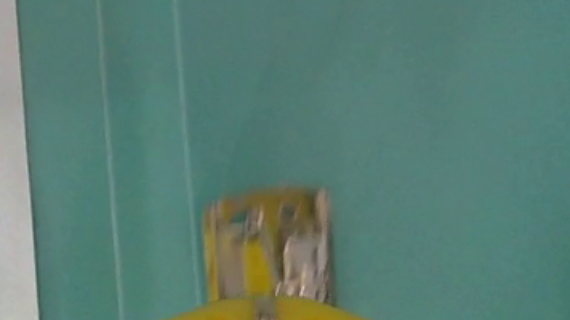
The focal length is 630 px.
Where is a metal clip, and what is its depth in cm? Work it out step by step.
Position in the image: (268, 237)
Opposite edges: (205, 246), (330, 246)
Span in the image = 330 - 205 = 125 px
Real span ≈ 3.3 cm
Depth = focal length × real span / span in the image = 630 × 3.3 / 125 = 16.6 cm
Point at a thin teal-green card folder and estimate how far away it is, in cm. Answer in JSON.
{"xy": [466, 13], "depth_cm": 17.4}
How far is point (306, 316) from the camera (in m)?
0.082
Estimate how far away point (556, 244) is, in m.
0.175
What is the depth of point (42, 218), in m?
0.163
